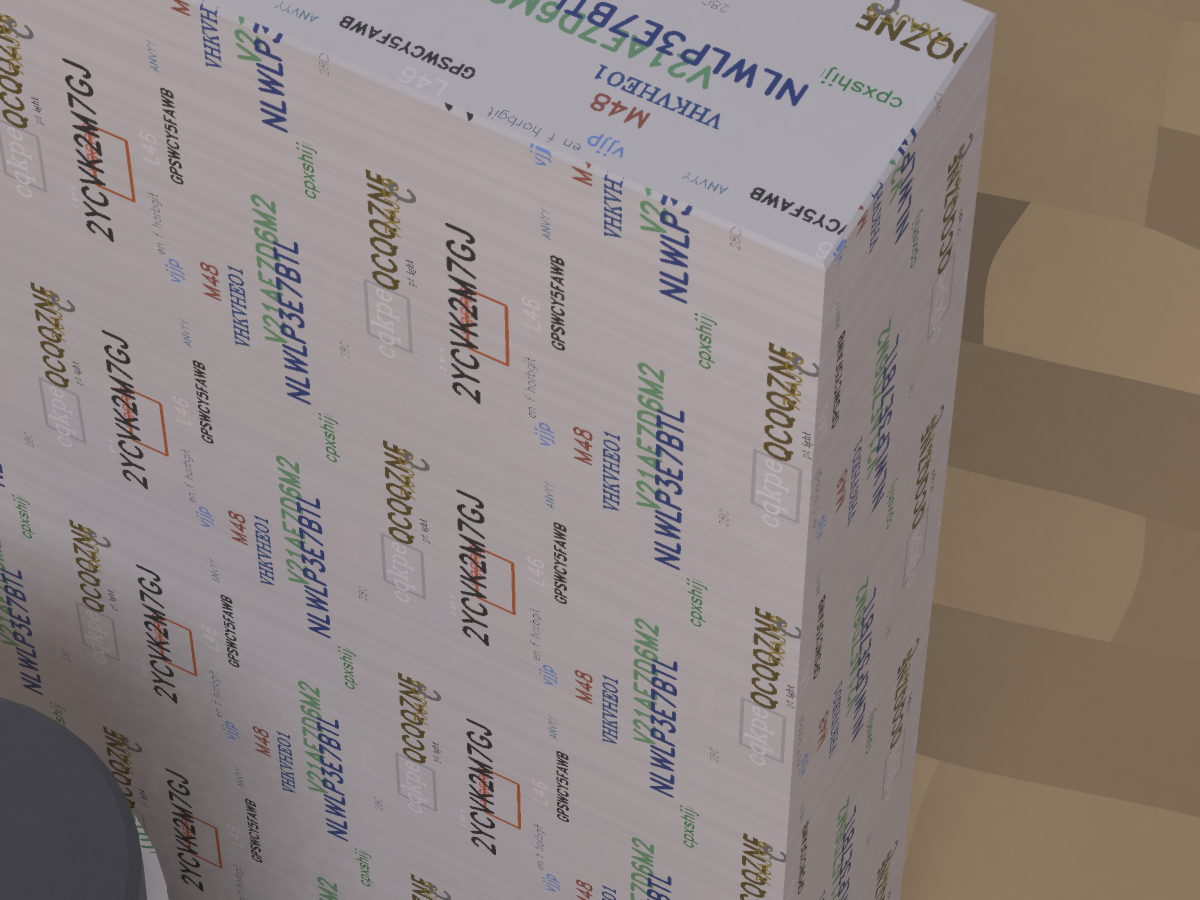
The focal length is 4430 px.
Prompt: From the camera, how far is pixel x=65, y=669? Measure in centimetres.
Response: The camera is 82.4cm from pixel x=65, y=669.

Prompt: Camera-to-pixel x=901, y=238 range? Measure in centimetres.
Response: The depth is 64.5cm.

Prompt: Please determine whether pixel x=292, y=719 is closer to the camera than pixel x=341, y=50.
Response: no

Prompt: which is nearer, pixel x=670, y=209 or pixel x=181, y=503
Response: Pixel x=670, y=209, it seems.

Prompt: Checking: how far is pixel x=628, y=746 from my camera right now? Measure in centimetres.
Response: 73.9cm from the camera.

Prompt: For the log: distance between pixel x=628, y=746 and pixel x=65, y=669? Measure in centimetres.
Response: ~13.4cm

